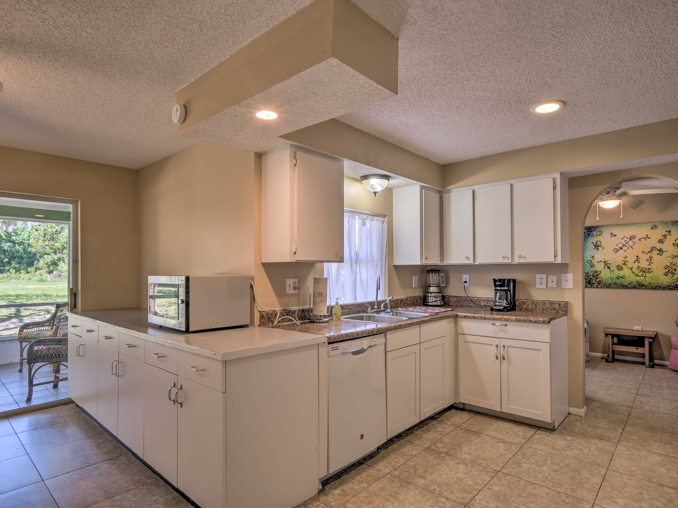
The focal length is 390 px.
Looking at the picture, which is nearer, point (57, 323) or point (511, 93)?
point (511, 93)

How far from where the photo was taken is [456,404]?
11.7 feet

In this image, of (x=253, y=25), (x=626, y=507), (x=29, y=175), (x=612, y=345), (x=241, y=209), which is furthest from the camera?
(x=612, y=345)

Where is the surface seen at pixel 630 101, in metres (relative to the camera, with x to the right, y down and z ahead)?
(1.88, -0.99, 2.56)

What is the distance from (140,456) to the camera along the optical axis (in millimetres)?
2453

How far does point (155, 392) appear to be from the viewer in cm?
229

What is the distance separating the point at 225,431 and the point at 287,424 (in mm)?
368

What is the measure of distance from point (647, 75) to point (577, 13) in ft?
2.92

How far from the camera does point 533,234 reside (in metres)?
3.52

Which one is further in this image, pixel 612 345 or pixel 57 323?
pixel 612 345

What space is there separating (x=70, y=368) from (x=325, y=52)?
3572mm

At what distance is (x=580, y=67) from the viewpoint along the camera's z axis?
212 centimetres

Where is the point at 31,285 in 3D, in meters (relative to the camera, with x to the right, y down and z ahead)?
(-2.76, 0.28, 3.52)

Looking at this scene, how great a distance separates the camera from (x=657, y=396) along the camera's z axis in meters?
3.91

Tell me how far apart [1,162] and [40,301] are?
1.24 meters

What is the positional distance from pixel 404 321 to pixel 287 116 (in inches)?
67.0

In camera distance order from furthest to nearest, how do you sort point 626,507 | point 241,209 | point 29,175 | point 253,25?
point 29,175 > point 241,209 > point 626,507 > point 253,25

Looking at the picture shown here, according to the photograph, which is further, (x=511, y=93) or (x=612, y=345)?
(x=612, y=345)

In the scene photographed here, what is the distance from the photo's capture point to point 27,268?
350 centimetres

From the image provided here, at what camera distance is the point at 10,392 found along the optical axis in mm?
3383

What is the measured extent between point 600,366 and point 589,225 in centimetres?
202

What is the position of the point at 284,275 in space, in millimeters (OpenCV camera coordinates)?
(-407, 163, 2951)

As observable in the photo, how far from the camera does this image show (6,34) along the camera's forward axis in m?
1.73
